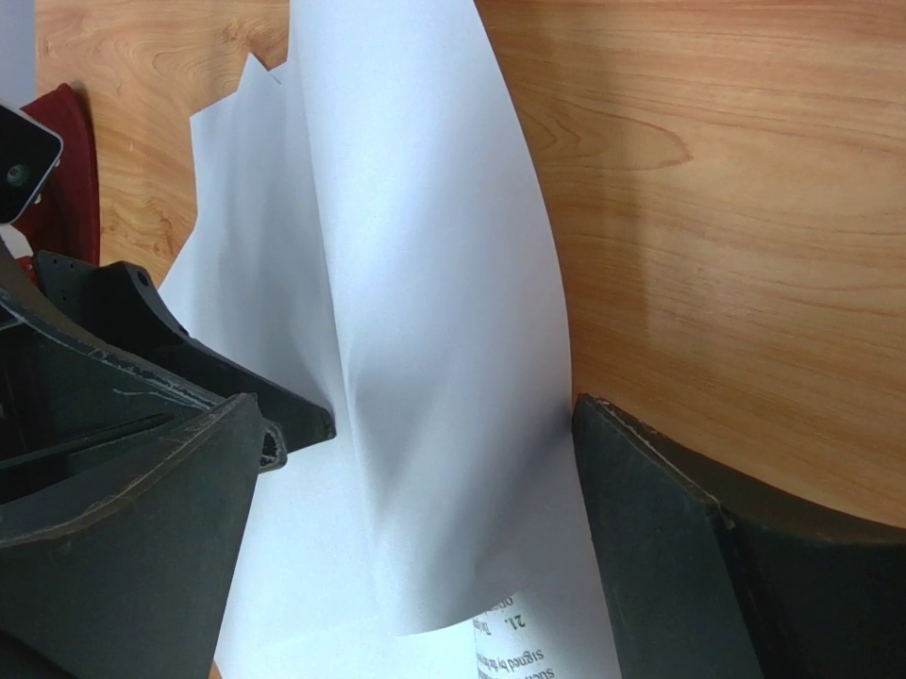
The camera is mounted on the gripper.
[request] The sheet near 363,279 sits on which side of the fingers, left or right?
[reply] left
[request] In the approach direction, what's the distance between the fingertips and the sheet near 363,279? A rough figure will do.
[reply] around 3 cm
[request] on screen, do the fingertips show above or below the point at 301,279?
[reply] below
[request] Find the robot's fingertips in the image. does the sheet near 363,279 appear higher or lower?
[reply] higher
